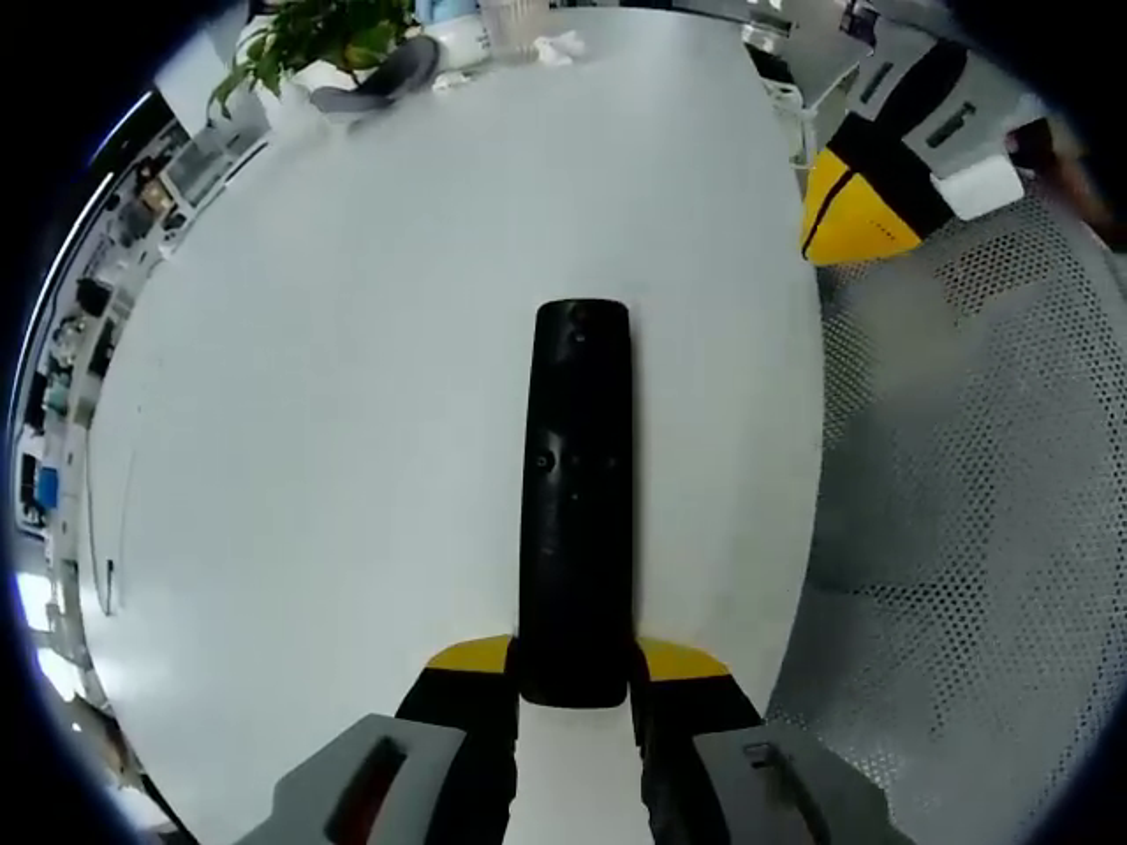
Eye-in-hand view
Input: Does the remote control measure wider than 5.7 centimetres across?
Output: No
Input: Find the distance between the white table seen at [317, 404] and the camera. Use cm.
Output: 15.0
Input: Distance of the remote control from the lens in cm?
Output: 11.2
